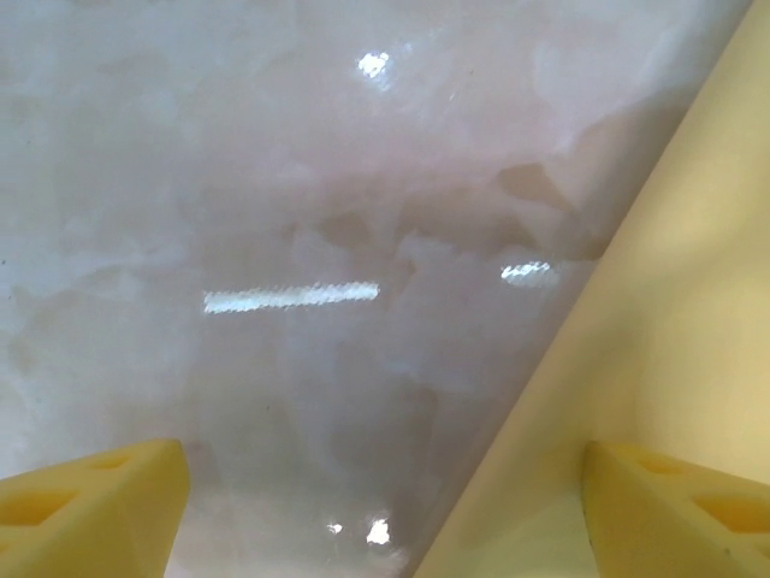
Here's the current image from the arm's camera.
Work out how much the end effector should move sideways and vertically to point at the yellow sheet at (656, 361). [metres] 0.053 meters right / 0.021 meters up
What's the approach distance from the fingertips to the yellow sheet at (656, 361)? [metres] 0.006 meters
